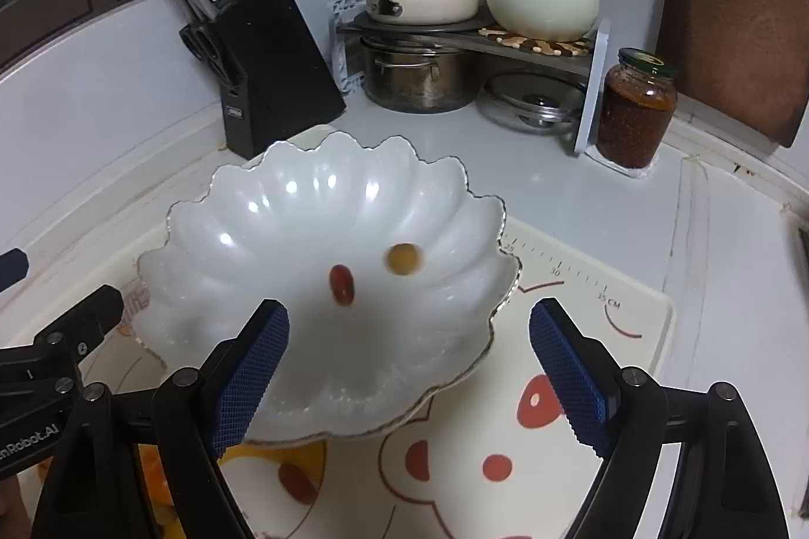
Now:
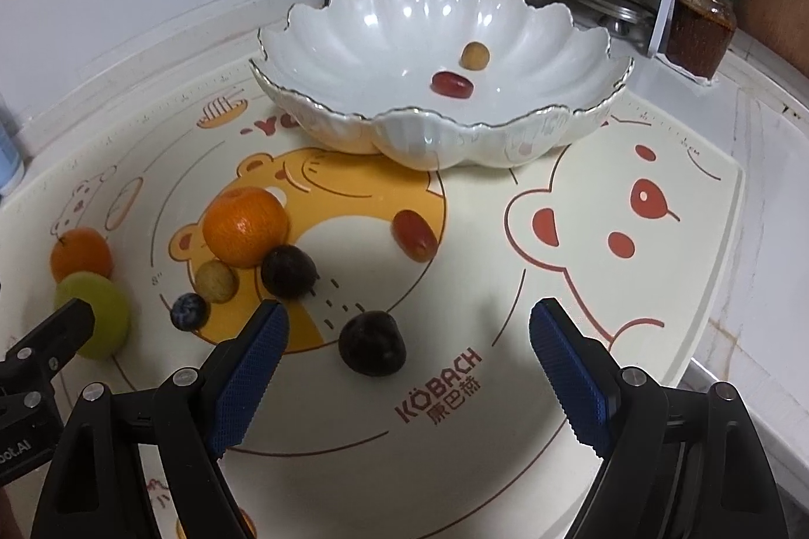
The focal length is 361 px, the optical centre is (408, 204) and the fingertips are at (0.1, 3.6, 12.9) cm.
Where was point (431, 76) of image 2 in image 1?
[328, 269]
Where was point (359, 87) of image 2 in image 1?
[252, 290]
